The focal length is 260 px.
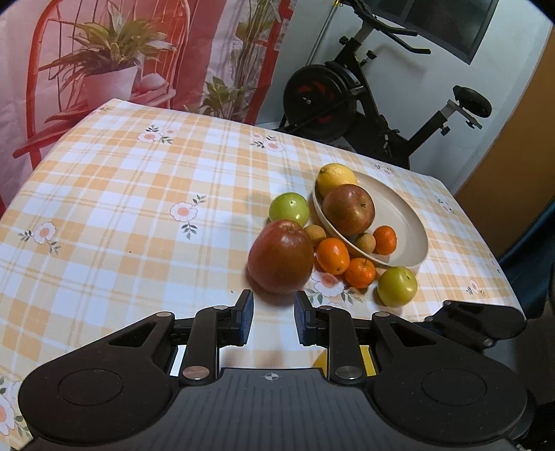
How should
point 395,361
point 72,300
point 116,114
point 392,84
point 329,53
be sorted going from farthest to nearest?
1. point 329,53
2. point 392,84
3. point 116,114
4. point 72,300
5. point 395,361

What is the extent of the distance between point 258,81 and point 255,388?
103.9 centimetres

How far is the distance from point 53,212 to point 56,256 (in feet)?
0.209

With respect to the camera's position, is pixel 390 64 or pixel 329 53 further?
pixel 329 53

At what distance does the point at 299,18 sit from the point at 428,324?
5.246ft

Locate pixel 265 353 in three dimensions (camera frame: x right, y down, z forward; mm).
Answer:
(-5, 100, 203)

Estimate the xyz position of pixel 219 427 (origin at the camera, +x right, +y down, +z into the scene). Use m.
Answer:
(-0.011, 0.040, 0.042)

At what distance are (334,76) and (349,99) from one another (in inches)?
5.81

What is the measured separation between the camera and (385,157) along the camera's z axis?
1.229 m

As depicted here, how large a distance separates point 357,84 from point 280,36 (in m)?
0.518

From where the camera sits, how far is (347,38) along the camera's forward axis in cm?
101.9

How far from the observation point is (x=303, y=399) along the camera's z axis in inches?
1.99

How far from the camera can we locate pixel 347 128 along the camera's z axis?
127.3 cm

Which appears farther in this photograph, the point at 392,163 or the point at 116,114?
the point at 392,163

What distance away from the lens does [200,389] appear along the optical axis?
0.053 metres

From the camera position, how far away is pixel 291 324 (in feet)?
0.749

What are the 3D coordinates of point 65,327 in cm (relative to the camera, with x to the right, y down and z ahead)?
(-17.3, 7.7, 15.5)

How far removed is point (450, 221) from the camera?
1.563 feet

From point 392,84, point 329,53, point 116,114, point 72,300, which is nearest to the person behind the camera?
point 72,300

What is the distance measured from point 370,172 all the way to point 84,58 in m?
0.633

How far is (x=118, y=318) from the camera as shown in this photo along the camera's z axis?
0.595ft

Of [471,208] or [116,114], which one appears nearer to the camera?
[116,114]

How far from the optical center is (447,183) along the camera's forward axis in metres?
1.241
